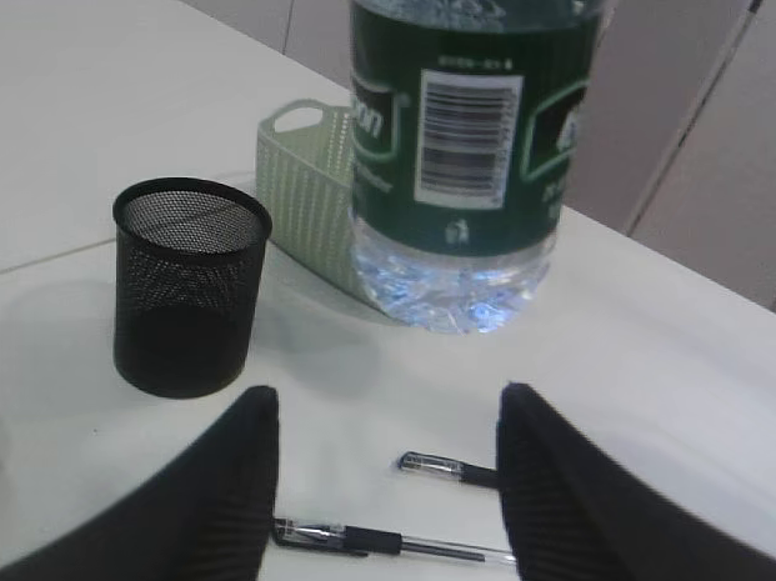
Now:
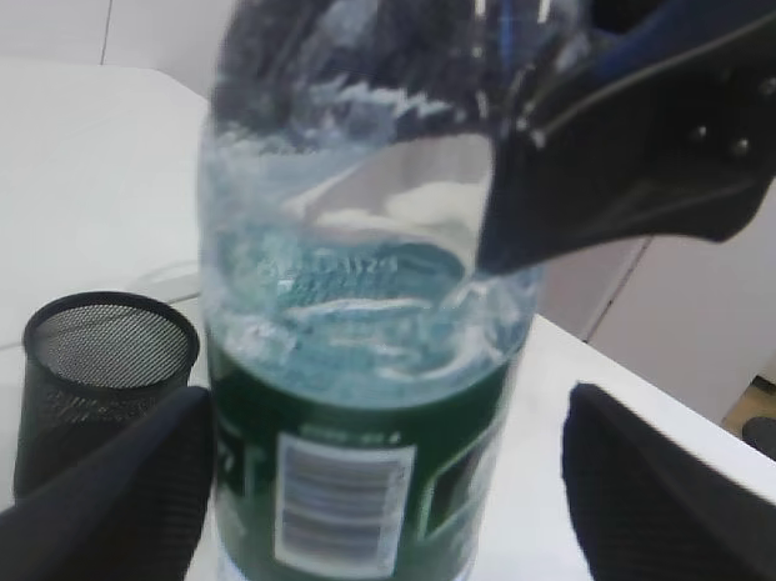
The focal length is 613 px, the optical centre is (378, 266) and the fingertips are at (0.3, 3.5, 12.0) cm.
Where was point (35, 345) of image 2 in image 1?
[124, 218]
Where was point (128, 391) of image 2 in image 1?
[210, 257]
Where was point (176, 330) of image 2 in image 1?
[248, 213]
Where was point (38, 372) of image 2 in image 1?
[127, 239]
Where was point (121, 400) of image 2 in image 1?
[206, 266]
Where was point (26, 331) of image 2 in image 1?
[114, 208]
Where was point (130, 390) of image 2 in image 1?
[212, 256]
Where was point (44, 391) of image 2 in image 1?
[132, 254]
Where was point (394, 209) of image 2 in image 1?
out of view
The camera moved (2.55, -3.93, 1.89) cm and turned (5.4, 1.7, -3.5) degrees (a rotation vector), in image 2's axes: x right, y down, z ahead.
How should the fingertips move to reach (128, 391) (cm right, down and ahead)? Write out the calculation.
In image 1: (210, 257)
Lens distortion: small
With the camera's turn undone = (210, 257) rotated by (-5.4, -1.7, 3.5) degrees = (189, 304)
Shift in y = 304 - 391 = -87 px
Pixels from centre = 304 - 266 = 38 px
Depth = (focal length * move down - pixels from centre * move ahead) / shift = (613 * (-3.93) - 38 * 1.89) / (-87) = (-2409.09 - 71.82) / (-87) = -2480.91 / (-87) = 28.5 cm
Right of the camera = (x - centre x) * depth / focal length = (128 - 378) * 28.5 / 613 = -11.6 cm
Down from the camera = (y - centre y) * depth / focal length = (391 - 266) * 28.5 / 613 = 5.8 cm
From the fingertips = (right, down, depth) - fingertips = (-11.6, 5.8, 28.5) - (0.3, 3.5, 12.0) = (-11.9, 2.3, 16.5) cm
If I closed now, would that point be between the fingertips? no
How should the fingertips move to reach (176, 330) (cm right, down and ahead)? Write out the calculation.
In image 1: (248, 213)
Lens distortion: small
With the camera's turn undone = (248, 213) rotated by (-5.4, -1.7, 3.5) degrees = (231, 262)
Shift in y = 262 - 330 = -68 px
Pixels from centre = 262 - 266 = -4 px
Depth = (focal length * move down - pixels from centre * move ahead) / shift = (613 * (-3.93) - (-4) * 1.89) / (-68) = (-2409.09 - (-7.56)) / (-68) = -2401.53 / (-68) = 35.3 cm
Right of the camera = (x - centre x) * depth / focal length = (176 - 378) * 35.3 / 613 = -11.6 cm
Down from the camera = (y - centre y) * depth / focal length = (330 - 266) * 35.3 / 613 = 3.7 cm
From the fingertips = (right, down, depth) - fingertips = (-11.6, 3.7, 35.3) - (0.3, 3.5, 12.0) = (-11.9, 0.2, 23.3) cm
If I closed now, would that point be between the fingertips? no
